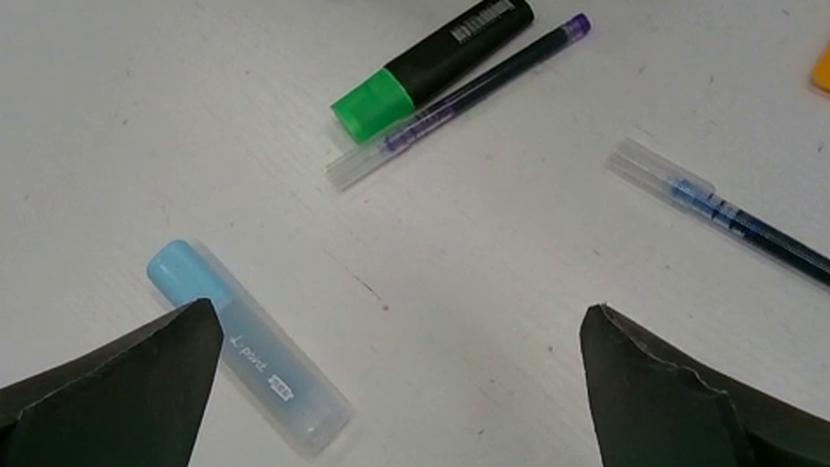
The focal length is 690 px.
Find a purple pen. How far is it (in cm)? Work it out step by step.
Location: (347, 169)
Opposite edges: (332, 179), (590, 24)
Size in the image = sqrt((590 - 332)**2 + (179 - 24)**2) = 301 px
True size ~ 14.2 cm
Distance = focal length * true size / size in the image = 690 * 14.2 / 301 = 32.6 cm
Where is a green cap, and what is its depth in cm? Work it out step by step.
Location: (379, 103)
Opposite edges: (344, 128), (401, 88)
Size in the image = sqrt((401 - 344)**2 + (128 - 88)**2) = 70 px
True size ~ 3.2 cm
Distance = focal length * true size / size in the image = 690 * 3.2 / 70 = 31.5 cm
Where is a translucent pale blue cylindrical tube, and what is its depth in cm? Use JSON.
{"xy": [290, 387], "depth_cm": 29.5}
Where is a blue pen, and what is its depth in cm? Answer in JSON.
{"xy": [642, 166], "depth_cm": 29.5}
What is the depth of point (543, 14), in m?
0.333
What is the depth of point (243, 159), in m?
0.341
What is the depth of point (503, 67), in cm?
31.9
